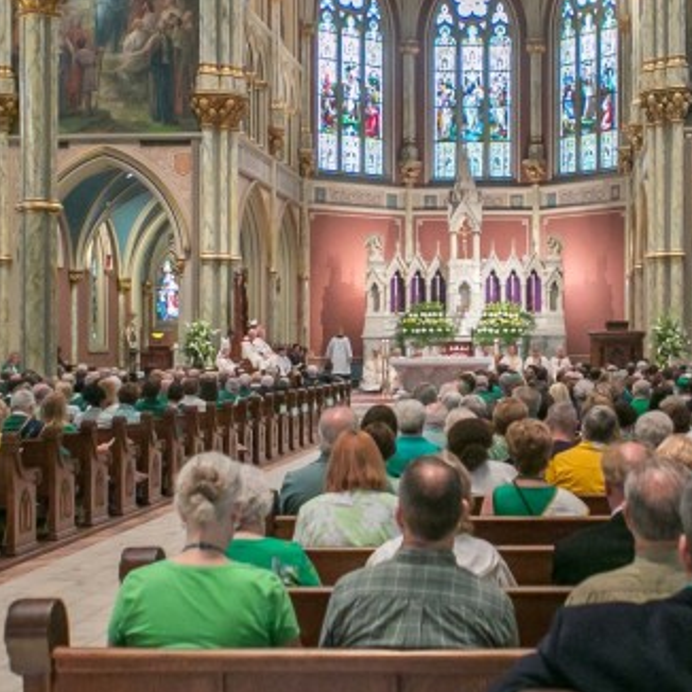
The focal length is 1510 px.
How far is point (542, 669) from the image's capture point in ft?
9.86

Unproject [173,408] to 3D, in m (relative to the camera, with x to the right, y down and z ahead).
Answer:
(-1.90, 0.68, 16.64)

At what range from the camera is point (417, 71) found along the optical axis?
49815 mm

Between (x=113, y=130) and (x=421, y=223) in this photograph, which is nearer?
(x=113, y=130)

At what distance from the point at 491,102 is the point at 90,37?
1991cm

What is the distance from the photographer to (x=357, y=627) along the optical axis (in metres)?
4.20

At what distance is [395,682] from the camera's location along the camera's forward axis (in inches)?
154

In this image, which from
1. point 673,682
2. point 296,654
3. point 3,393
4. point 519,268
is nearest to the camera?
point 673,682

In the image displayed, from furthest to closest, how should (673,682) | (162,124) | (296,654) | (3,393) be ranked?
(162,124) > (3,393) > (296,654) > (673,682)

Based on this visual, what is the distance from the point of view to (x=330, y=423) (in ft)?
26.8

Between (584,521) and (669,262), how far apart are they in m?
25.5

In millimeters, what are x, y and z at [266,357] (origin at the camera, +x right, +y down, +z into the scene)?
(-1713, 246, 32576)

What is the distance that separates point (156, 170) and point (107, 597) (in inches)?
923

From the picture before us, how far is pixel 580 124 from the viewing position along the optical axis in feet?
157

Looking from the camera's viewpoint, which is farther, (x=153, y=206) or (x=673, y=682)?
(x=153, y=206)

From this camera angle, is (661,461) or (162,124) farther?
(162,124)

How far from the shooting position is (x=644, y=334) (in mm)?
33146

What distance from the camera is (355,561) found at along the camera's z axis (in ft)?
20.4

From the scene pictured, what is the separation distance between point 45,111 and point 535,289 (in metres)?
23.4

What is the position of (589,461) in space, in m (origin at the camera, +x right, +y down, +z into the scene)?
(1.36, 0.64, 8.46)

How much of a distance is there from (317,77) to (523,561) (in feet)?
140

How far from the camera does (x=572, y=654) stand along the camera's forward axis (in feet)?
9.70

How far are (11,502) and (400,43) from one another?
39700mm
